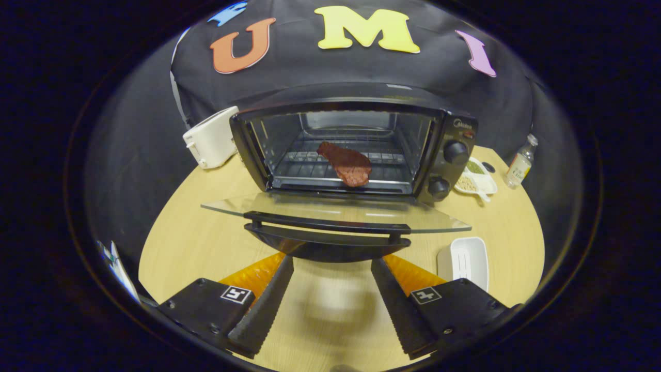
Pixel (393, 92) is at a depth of 19.4 centimeters.
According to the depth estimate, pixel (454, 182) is 21.3 centimeters from the camera.
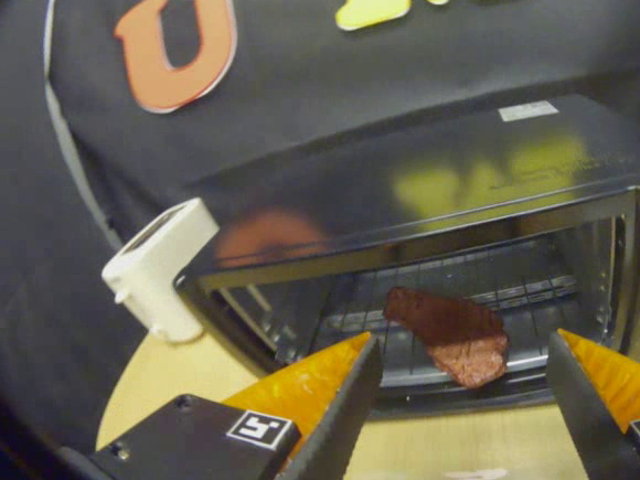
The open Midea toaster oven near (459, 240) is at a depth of 14.0 centimeters.
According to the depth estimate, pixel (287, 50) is 50.3 centimeters from the camera.
